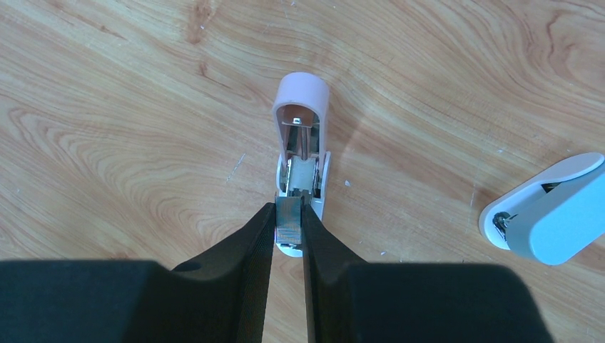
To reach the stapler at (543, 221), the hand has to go right.
